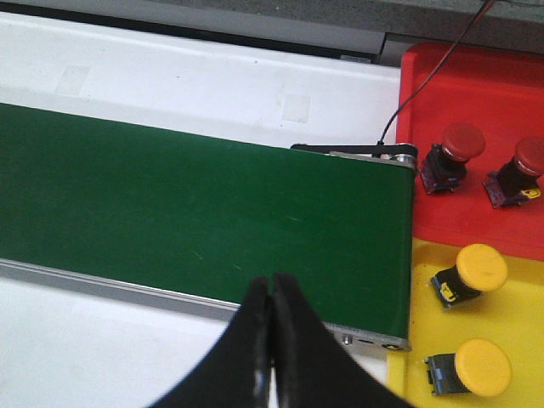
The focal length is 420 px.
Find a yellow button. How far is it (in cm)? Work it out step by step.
Position in the image: (482, 365)
Opposite edges: (465, 386), (501, 350)
Size in pixels = sqrt((501 - 465)^2 + (386 - 350)^2) = 51 px
Actual size: about 3.7 cm
Distance = focal length * actual size / size in pixels = 420 * 3.7 / 51 = 30.5 cm
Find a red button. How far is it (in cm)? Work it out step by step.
Position in the image: (463, 142)
Opposite edges: (442, 142), (484, 142)
Size in pixels = 484 - 442 = 42 px
Actual size: about 3.7 cm
Distance = focal length * actual size / size in pixels = 420 * 3.7 / 42 = 37.0 cm
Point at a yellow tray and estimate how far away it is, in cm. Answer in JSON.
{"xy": [507, 316], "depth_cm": 38.0}
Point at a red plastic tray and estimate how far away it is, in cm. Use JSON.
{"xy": [484, 88], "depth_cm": 50.5}
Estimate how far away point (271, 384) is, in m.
0.274
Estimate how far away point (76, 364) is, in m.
0.363
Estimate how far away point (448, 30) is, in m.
0.457
